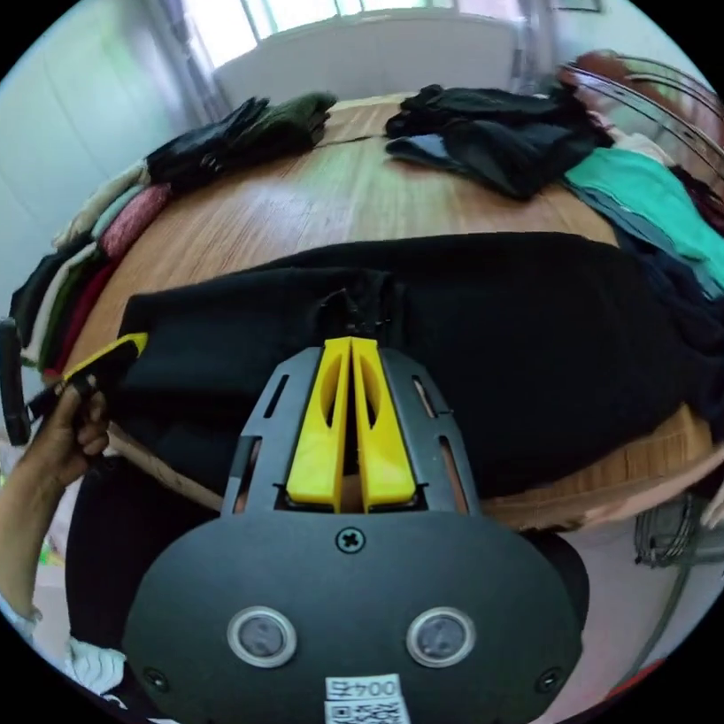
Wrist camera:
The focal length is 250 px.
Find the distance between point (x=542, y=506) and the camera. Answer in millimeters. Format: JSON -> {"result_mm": 156}
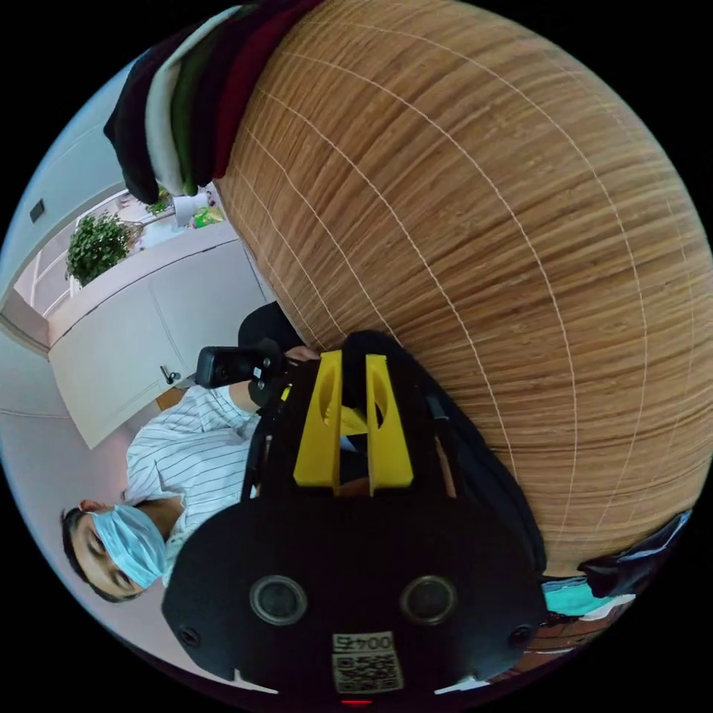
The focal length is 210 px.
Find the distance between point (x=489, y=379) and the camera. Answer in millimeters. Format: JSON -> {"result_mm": 180}
